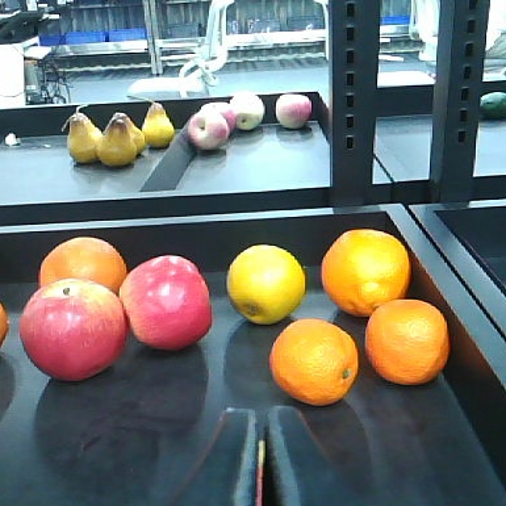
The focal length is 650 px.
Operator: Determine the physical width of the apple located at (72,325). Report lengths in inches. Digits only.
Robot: 4
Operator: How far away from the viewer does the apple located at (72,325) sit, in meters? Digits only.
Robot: 0.58
